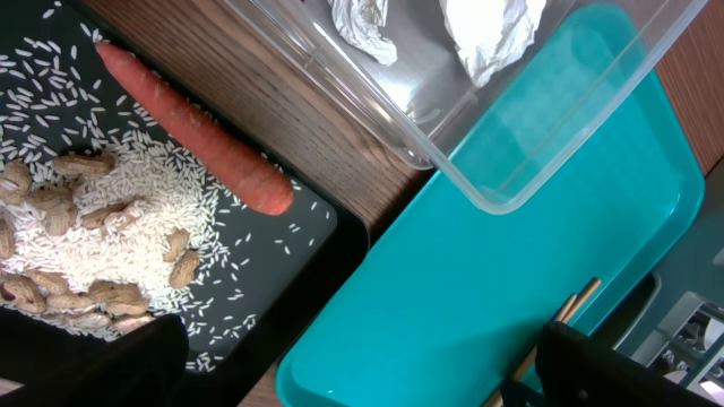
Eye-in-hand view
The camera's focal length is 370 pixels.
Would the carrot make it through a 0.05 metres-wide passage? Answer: Yes.
